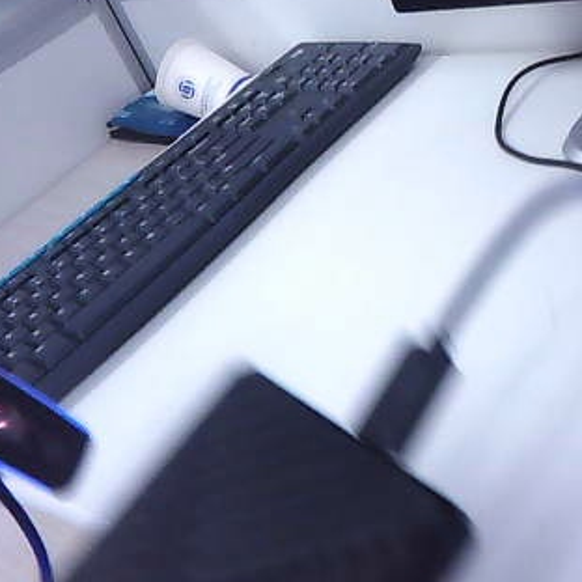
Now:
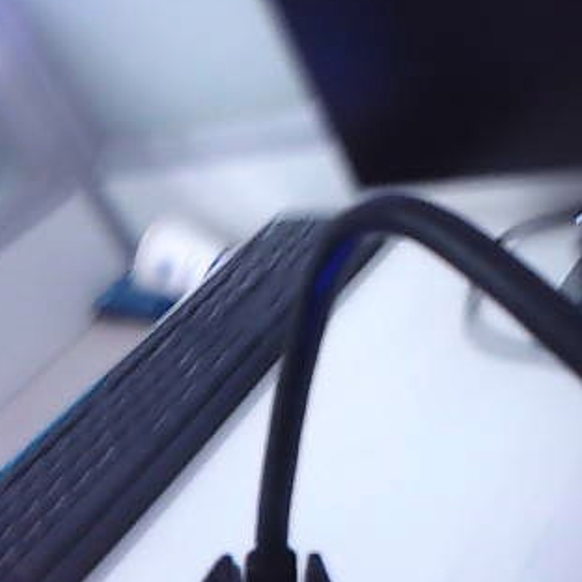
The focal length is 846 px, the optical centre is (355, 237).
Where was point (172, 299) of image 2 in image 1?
[196, 114]
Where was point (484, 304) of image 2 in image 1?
[512, 124]
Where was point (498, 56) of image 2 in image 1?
out of view
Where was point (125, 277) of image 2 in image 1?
[144, 95]
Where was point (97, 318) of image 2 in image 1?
[113, 135]
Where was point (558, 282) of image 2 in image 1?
out of view
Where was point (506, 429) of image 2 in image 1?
[532, 223]
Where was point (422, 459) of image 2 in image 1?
[453, 246]
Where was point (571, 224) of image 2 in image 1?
out of view
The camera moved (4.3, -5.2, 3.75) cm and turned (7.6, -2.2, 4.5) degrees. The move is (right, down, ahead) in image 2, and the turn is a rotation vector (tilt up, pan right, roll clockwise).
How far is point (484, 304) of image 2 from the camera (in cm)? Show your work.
In image 1: (512, 124)
Lens distortion: small
Without the rotation = (512, 124) rotated by (-7.6, 2.2, -4.5) degrees = (539, 223)
Parallax in y = 223 - 304 = -81 px
Pixels from centre = 223 - 237 = -14 px
Depth = (focal length * move down - pixels from centre * move ahead) / parallax = (846 * (-5.2) - (-14) * 3.75) / (-81) = (-4399.2 - (-52.5)) / (-81) = -4346.7 / (-81) = 53.7 cm
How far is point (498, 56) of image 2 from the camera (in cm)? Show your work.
In image 1: out of view, so can't triangulate
Depth ≈ 43.0 cm
